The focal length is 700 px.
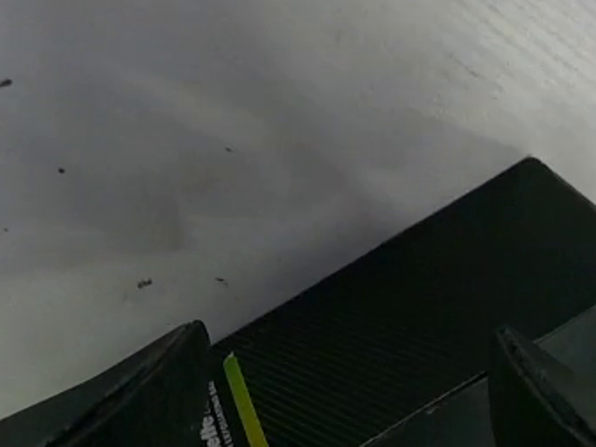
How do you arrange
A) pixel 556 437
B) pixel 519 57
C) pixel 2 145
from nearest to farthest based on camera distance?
1. pixel 556 437
2. pixel 2 145
3. pixel 519 57

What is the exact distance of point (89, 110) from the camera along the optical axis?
153 mm

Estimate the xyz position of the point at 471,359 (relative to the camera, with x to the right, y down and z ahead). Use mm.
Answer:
(39, 31, 152)

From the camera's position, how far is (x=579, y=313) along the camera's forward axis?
0.149 meters

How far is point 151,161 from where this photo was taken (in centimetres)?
16.3

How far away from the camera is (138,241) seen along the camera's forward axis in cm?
17.2

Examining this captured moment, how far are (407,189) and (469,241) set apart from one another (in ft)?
0.072

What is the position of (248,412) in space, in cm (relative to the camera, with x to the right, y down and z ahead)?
(-1.2, 4.6, 16.9)

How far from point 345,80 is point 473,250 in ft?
0.175

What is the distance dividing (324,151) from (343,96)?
0.048 ft

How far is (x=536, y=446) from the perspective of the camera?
0.322 feet

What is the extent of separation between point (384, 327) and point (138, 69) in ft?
0.266

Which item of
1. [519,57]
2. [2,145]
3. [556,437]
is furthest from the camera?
[519,57]

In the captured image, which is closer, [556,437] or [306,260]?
[556,437]

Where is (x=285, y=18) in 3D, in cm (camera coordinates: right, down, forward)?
(-0.2, -4.4, 15.4)

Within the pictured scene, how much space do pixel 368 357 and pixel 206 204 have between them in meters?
0.054

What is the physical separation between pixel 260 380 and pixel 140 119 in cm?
6.9

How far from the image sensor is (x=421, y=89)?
17.1cm

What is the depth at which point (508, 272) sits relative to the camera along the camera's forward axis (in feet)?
0.539

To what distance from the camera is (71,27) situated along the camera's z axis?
14.4 cm

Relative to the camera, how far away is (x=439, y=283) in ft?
0.563

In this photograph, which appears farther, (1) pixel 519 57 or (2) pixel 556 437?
(1) pixel 519 57
